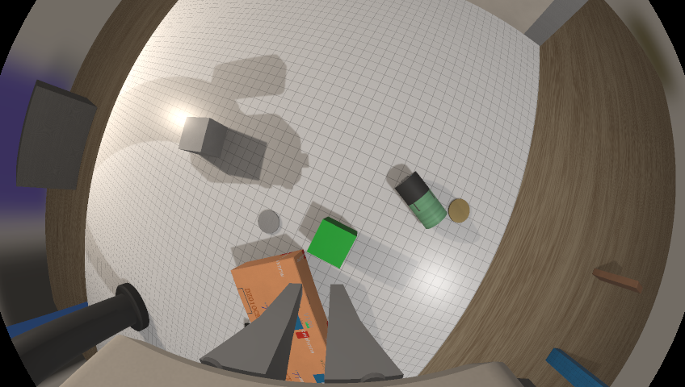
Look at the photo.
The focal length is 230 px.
Which has more distance from the camera: the battery at column 421, row 200 or the coin at column 268, row 222?
Answer:
Of the coin at column 268, row 222 and the battery at column 421, row 200, the camera is farther from the coin.
Distance between the surface at column 519, row 42 and the box at column 311, row 314 please
I need it in inches.
Answer:
The box at column 311, row 314 lies at a distance from the surface at column 519, row 42 of about 17.5in.
I need to know which is nearer the camera, the surface at column 172, row 4 or the box at column 311, row 314.
Answer:
Looking at the surface at column 172, row 4 and the box at column 311, row 314, the camera sits closer to the box at column 311, row 314.
Give the depth of the surface at column 211, row 327 relative to the camera. I need it in inches.
Answer:
The surface at column 211, row 327 is at a depth of 9.1in.
